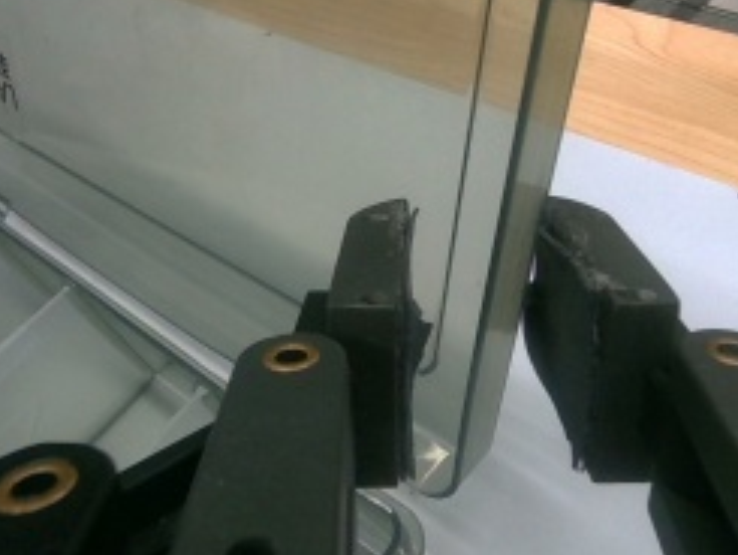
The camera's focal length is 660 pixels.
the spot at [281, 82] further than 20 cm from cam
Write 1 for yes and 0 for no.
0
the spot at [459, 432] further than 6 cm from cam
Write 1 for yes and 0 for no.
1
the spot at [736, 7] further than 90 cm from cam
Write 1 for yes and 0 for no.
1
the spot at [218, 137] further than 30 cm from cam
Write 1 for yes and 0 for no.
0
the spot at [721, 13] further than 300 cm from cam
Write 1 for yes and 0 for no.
0
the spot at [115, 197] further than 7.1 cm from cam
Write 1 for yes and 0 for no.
1
